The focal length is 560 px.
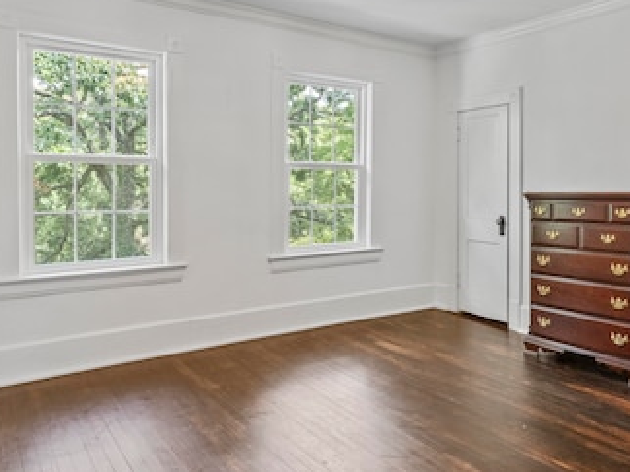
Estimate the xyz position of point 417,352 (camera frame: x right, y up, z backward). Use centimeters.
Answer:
(73, -81, -400)

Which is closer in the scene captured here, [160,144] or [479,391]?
[479,391]

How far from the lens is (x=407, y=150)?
5118mm

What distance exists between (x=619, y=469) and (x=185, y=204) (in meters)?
2.96

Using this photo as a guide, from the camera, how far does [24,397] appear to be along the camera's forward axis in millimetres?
3265

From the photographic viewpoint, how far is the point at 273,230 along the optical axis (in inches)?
173

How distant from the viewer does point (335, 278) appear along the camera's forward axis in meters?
4.76

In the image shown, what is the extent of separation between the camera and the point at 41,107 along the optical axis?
3.53m

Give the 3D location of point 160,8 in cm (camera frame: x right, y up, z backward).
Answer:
(-104, 154, -376)

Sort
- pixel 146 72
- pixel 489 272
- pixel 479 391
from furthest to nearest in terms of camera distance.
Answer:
pixel 489 272 > pixel 146 72 > pixel 479 391

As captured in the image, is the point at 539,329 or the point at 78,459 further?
the point at 539,329

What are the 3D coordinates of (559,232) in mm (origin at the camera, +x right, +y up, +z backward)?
(1648, 32, -3713)

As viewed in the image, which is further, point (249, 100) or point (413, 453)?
point (249, 100)

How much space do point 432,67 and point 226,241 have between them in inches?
103

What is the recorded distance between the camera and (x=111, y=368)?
12.2 feet

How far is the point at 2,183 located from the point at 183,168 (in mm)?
1087

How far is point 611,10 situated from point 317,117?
2.32m

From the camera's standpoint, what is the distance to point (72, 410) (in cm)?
307

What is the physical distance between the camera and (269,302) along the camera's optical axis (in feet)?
14.5

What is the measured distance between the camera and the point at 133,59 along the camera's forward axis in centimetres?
377

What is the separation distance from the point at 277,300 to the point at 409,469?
2.22 m

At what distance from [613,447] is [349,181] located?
116 inches

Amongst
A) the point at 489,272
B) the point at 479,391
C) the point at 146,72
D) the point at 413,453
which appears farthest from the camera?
the point at 489,272
